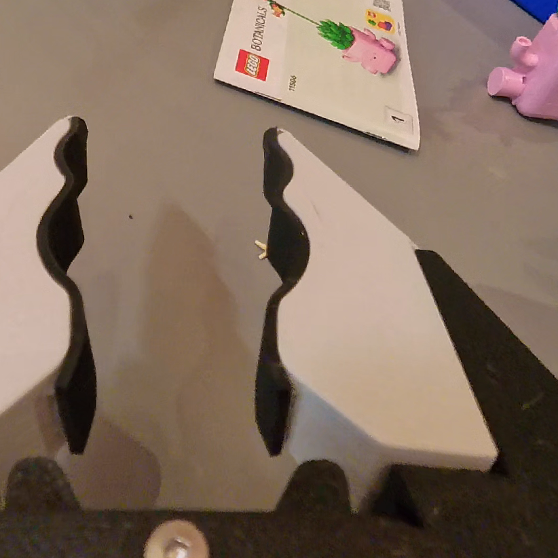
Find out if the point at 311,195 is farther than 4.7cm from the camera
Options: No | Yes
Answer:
Yes
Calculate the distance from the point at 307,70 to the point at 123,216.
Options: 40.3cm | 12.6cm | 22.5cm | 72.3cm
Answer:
12.6cm
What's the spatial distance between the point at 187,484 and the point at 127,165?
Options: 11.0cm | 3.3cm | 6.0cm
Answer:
11.0cm
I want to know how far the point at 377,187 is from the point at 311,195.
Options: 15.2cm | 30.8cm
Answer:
15.2cm
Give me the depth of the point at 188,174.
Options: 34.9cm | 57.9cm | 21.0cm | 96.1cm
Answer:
21.0cm
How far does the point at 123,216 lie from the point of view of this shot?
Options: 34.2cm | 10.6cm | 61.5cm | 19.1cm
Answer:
19.1cm
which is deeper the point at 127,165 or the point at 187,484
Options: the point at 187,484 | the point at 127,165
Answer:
the point at 127,165
